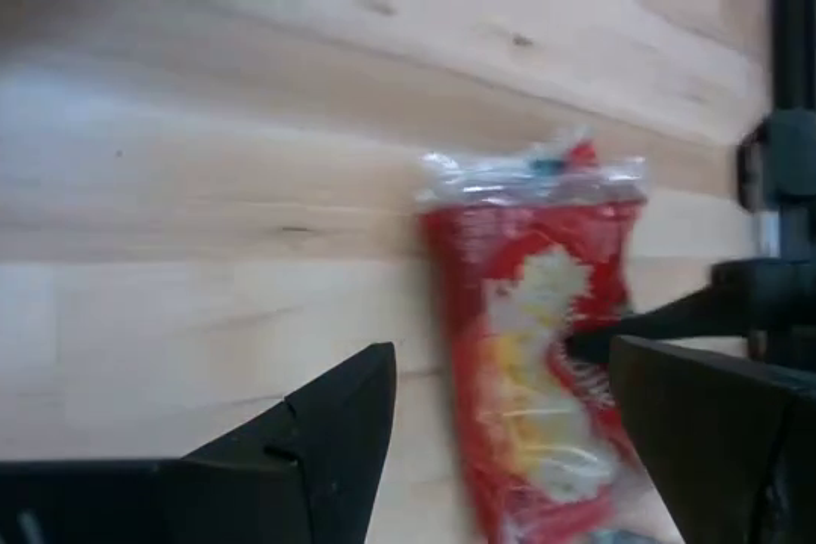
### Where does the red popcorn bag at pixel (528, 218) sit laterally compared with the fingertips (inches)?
0.9 inches right

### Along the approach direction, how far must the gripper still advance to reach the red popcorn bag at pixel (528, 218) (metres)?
about 0.118 metres

